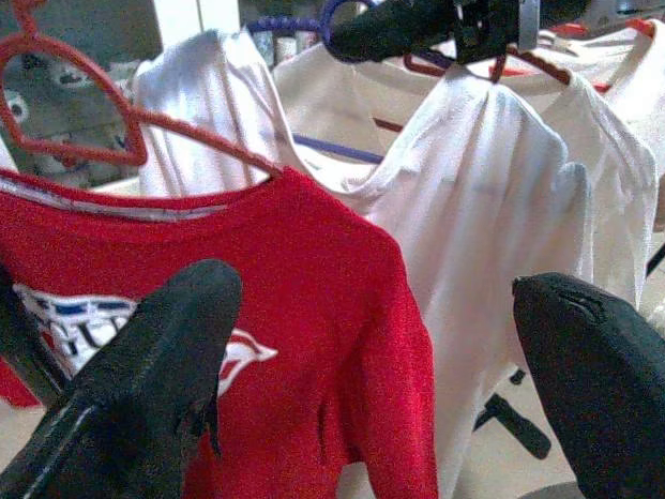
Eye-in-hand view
In this image, the depth of pixel (267,207) is roughly 22.9 centimetres.
The camera sees pixel (373,250) at a depth of 24.1 centimetres.
The depth gap between pixel (119,221) and the farther pixel (496,139) is 4.3 centimetres.
In the comparison between pixel (390,216) and pixel (461,65), the closer to the camera is pixel (461,65).
Relative to the camera, pixel (150,445) sits at a depth of 6.3 centimetres.
Going straight from pixel (119,221) to pixel (461,65) covers 22.2 centimetres.
The actual distance between pixel (267,207) and pixel (496,139) is close to 16.7 centimetres.
In the real scene, pixel (150,445) and pixel (373,250) are separated by 18.7 centimetres, point to point.
